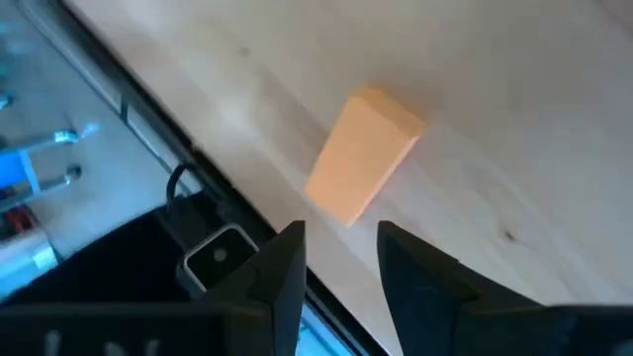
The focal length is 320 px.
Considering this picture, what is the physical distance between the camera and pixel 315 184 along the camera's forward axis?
0.162 m

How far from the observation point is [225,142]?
214 millimetres

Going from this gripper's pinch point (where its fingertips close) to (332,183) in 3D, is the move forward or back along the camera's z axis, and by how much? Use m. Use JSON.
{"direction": "forward", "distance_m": 0.046}

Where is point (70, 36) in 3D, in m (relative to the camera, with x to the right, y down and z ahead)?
(-0.203, -0.117, 0.263)

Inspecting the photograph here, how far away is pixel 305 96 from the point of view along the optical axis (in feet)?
0.516

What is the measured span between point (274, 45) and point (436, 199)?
0.104m

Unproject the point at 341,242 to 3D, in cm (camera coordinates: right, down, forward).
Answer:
(1.5, 3.9, 19.2)

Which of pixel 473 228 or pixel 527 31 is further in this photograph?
pixel 473 228

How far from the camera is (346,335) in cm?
22.1

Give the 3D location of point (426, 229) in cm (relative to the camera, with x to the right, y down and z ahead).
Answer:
(5.2, 2.5, 15.1)

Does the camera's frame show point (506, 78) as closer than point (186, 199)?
Yes

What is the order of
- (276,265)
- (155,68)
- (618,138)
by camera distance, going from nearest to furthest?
(276,265) → (618,138) → (155,68)

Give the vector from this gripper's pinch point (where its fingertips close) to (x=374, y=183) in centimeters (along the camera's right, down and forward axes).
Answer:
(1.5, -1.6, 3.2)

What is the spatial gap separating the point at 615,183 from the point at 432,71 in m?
0.068

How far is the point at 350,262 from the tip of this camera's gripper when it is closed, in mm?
92

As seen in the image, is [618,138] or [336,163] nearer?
[618,138]

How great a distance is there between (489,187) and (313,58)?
9.2 centimetres

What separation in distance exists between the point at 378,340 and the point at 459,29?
19.4cm

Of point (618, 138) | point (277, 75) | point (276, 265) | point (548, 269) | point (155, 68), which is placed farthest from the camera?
point (155, 68)

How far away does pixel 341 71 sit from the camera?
13.9 centimetres

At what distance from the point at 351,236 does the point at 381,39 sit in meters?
0.107

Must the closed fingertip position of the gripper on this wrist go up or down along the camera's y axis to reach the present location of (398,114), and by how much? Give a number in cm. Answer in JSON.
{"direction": "up", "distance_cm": 4.3}

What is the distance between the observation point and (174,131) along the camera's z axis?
0.801ft

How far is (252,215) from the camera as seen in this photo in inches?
8.94

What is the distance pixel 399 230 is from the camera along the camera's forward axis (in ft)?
0.302

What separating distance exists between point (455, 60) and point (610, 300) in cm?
10.6

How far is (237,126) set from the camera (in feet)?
0.652
